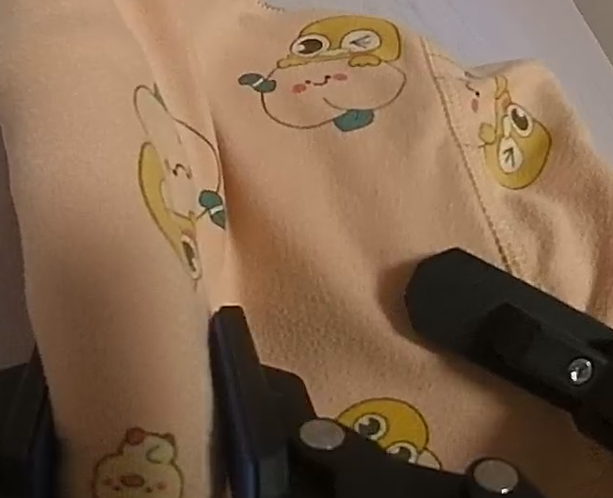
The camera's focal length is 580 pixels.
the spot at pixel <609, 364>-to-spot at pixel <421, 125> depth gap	5.3 cm
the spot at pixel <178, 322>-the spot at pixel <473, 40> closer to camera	the spot at pixel <178, 322>
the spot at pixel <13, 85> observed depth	10.4 cm
